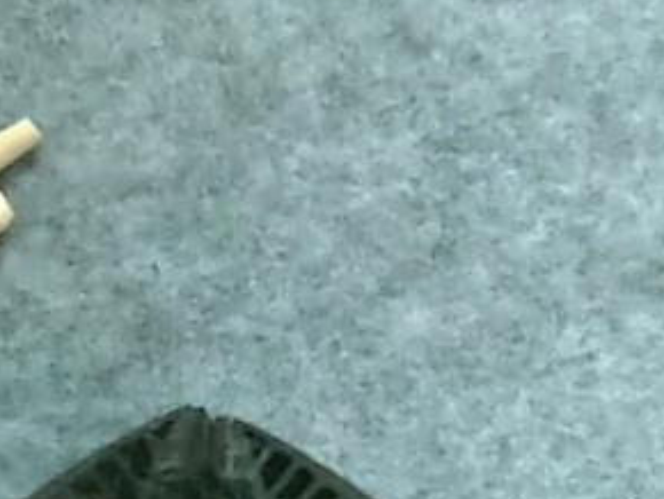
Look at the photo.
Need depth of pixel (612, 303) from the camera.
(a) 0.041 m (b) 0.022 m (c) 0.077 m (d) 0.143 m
d

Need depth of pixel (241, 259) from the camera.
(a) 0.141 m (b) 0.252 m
a

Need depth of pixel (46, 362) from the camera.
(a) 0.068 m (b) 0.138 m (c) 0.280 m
b

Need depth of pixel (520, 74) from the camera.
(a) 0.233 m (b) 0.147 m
b

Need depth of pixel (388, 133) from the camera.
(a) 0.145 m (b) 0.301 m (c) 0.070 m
a

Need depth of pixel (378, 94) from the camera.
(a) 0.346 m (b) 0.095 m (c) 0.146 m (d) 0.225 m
c

